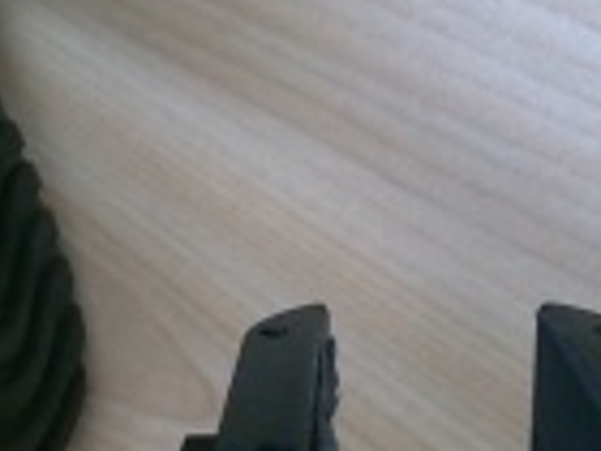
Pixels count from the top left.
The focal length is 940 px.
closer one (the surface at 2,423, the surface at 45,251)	The surface at 2,423.
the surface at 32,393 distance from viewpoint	16 centimeters.
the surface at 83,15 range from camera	20 centimeters.
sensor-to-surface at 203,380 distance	18 centimeters.
